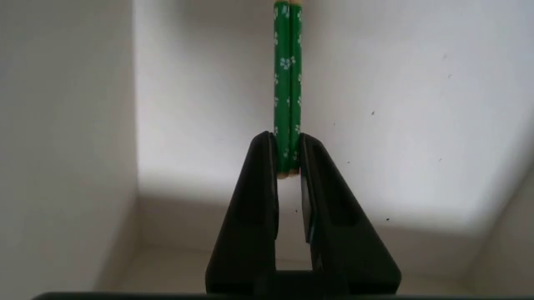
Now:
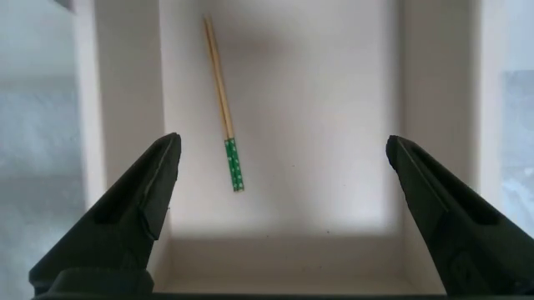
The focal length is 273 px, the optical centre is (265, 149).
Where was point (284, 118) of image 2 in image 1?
[385, 19]
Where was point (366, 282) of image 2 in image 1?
[412, 282]
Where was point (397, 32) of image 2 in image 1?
out of view
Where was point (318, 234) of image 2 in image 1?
[370, 218]
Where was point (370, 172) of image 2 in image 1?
[488, 146]
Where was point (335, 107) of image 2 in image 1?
[492, 15]
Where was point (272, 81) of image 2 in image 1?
out of view
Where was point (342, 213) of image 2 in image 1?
[417, 197]
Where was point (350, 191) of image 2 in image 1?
[444, 169]
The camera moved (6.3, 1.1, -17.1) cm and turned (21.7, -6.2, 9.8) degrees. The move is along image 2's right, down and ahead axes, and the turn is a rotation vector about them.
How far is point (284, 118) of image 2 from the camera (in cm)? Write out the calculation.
In image 1: (385, 19)
Lens distortion: small
With the camera's turn undone = (385, 19) rotated by (-21.7, 6.2, -9.8) degrees = (392, 108)
Shift in x = 392 - 284 = 108 px
Pixels from centre = 392 - 265 = 127 px
Depth = (focal length * move right - pixels from centre * move ahead) / shift = (273 * 6.3 - 127 * (-17.1)) / 108 = (1719.9 - (-2171.7)) / 108 = 3891.6 / 108 = 36.0 cm
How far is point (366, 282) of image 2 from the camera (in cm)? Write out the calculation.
In image 1: (412, 282)
Lens distortion: small
With the camera's turn undone = (412, 282) rotated by (-21.7, 6.2, -9.8) degrees = (551, 423)
Shift in x = 551 - 366 = 185 px
Pixels from centre = 551 - 265 = 286 px
Depth = (focal length * move right - pixels from centre * move ahead) / shift = (273 * 6.3 - 286 * (-17.1)) / 185 = (1719.9 - (-4890.6)) / 185 = 6610.5 / 185 = 35.7 cm
